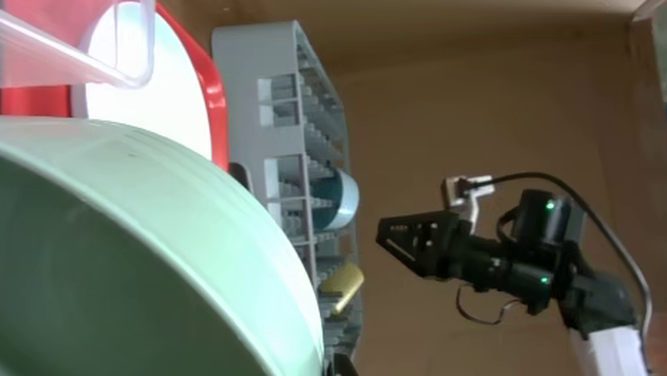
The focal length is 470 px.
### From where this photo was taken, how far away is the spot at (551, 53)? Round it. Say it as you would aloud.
One hundred one centimetres

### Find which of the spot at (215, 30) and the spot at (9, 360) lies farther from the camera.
The spot at (215, 30)

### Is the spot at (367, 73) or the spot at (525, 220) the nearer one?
The spot at (525, 220)

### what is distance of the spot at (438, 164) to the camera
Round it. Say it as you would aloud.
One hundred three centimetres

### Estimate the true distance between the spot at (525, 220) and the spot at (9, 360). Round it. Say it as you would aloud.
Fifty-one centimetres

